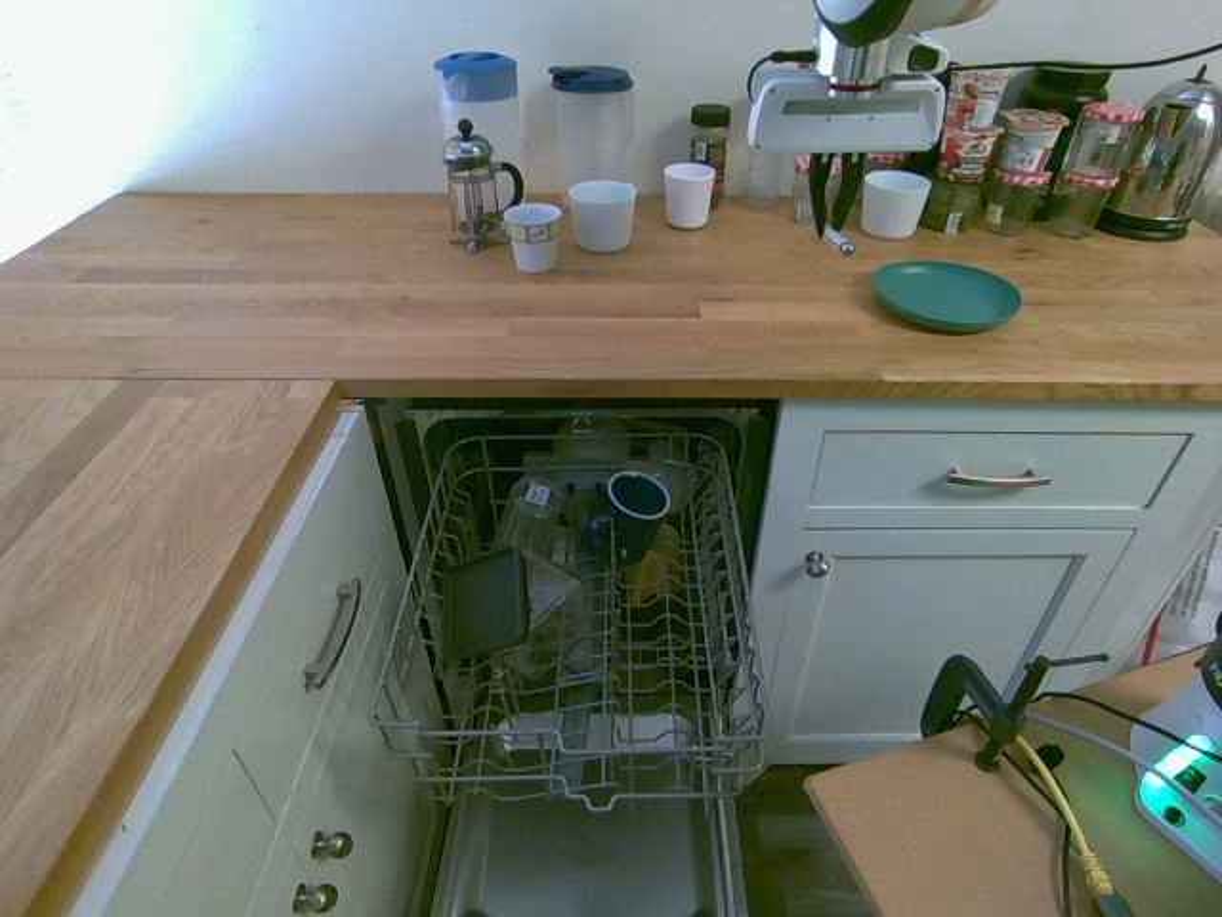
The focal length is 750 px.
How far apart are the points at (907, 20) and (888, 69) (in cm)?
12.7
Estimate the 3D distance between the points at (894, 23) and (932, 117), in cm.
20.2
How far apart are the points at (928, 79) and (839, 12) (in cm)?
19.6
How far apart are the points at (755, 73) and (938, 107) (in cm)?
19.2
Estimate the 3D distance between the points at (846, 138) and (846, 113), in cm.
2.5
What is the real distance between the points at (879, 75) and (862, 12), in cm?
15.5
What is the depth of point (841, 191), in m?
0.838
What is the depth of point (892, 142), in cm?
79.7
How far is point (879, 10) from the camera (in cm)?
58.9
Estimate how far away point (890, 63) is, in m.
0.729
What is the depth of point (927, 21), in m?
0.627
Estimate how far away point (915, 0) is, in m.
0.590
